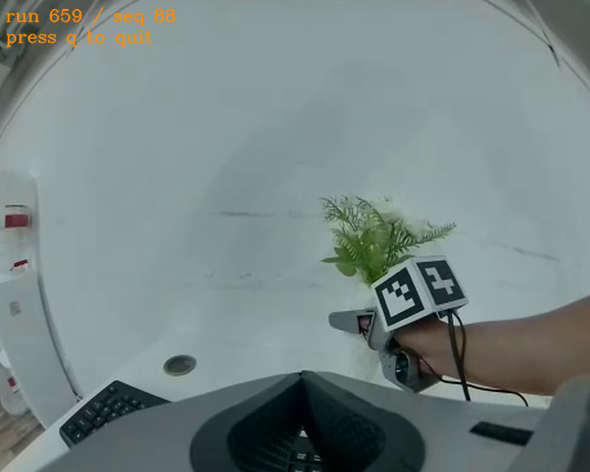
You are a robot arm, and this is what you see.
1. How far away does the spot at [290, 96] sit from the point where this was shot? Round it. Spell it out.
Forty-one centimetres
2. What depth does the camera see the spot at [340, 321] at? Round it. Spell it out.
Twenty-seven centimetres
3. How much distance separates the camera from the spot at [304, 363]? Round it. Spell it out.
Forty centimetres
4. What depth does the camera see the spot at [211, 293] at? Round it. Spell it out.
Forty-three centimetres
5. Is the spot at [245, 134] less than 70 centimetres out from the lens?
Yes
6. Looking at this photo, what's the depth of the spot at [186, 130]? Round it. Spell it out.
Forty-four centimetres
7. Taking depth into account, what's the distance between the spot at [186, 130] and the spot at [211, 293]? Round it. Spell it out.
Forty-one centimetres
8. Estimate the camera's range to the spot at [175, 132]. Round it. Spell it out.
Forty-five centimetres
